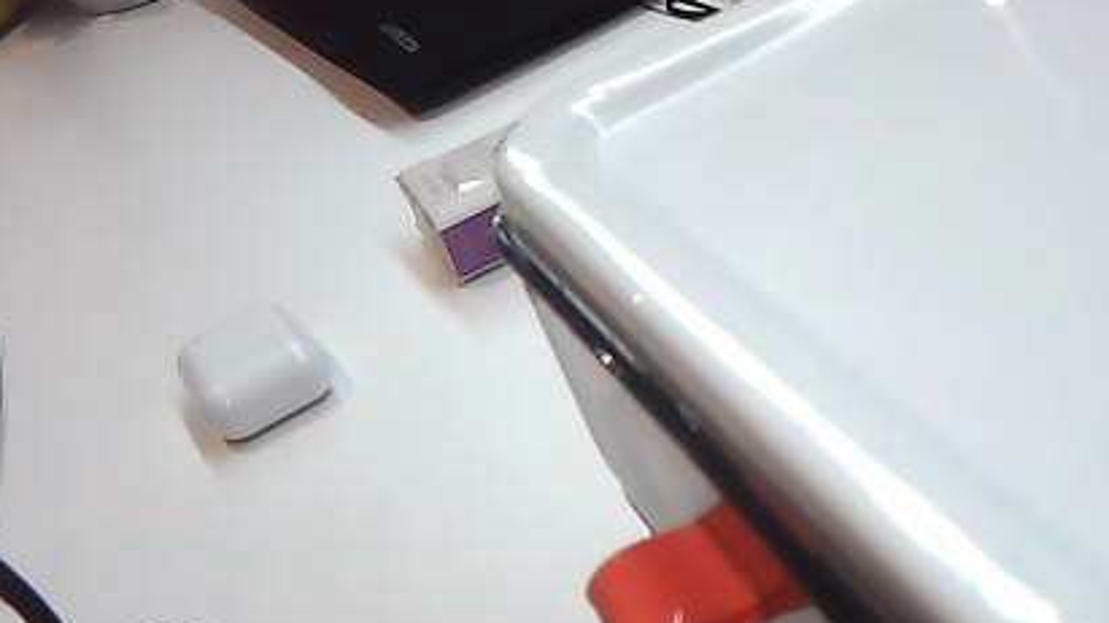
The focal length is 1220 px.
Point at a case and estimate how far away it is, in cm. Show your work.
Location: (254, 370)
Edge pixels: (191, 408), (315, 337)
Apparent size = √((315 - 191)² + (408 - 337)²) = 143 px
Actual size ≈ 4.6 cm
Distance from the camera = focal length × actual size / apparent size = 1220 × 4.6 / 143 = 39.2 cm
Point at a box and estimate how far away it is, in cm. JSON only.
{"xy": [460, 209], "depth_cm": 43.9}
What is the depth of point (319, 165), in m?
0.56
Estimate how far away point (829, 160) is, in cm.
14.4
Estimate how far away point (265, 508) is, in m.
0.38
